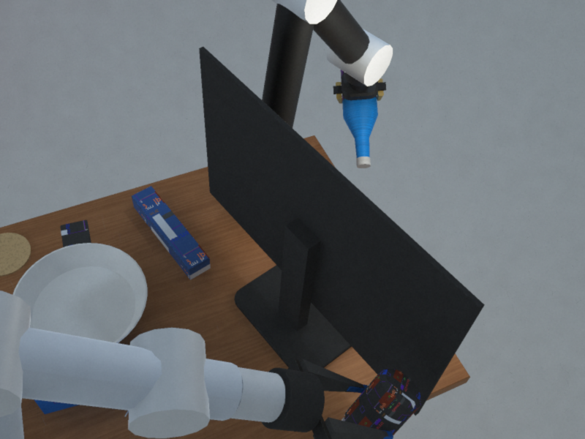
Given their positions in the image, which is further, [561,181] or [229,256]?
[561,181]

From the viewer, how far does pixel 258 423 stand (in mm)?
1076

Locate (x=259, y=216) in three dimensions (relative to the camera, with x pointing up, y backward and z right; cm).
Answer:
(0.6, -111.4, -5.8)

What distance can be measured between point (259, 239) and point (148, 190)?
29.3 cm

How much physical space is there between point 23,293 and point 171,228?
295 millimetres

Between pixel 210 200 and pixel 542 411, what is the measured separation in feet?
4.21

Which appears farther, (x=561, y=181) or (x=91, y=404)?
(x=561, y=181)

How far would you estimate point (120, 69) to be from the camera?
277.9 centimetres

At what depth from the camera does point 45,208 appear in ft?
7.57

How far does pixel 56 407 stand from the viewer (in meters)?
1.06

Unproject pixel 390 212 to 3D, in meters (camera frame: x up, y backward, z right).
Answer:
(0.026, -2.387, 0.369)

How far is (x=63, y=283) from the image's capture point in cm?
121.0

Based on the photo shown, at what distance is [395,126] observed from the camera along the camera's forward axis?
2664 millimetres

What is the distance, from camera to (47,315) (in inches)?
46.00

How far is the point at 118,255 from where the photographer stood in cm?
121.8

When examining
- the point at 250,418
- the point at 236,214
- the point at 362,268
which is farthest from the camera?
the point at 236,214

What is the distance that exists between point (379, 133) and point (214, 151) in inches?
63.06
